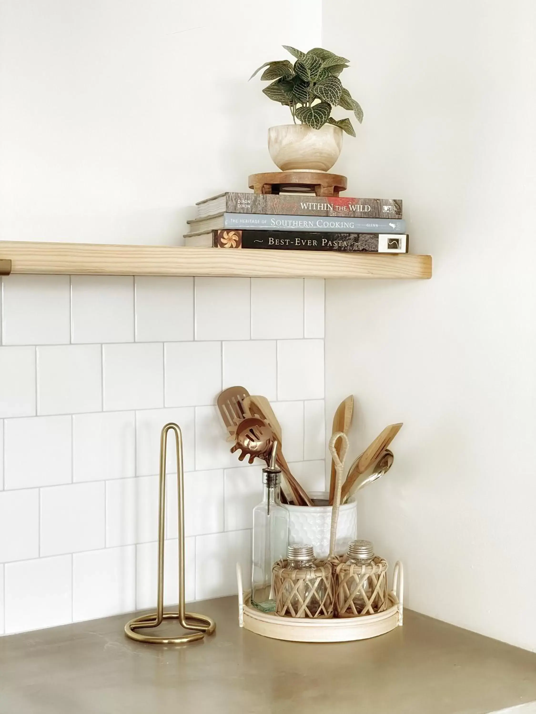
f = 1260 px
the brass paper towel holder longest visible dimension: 0.3 m
viewer distance to the wooden spatula at (271, 418): 2.0 m
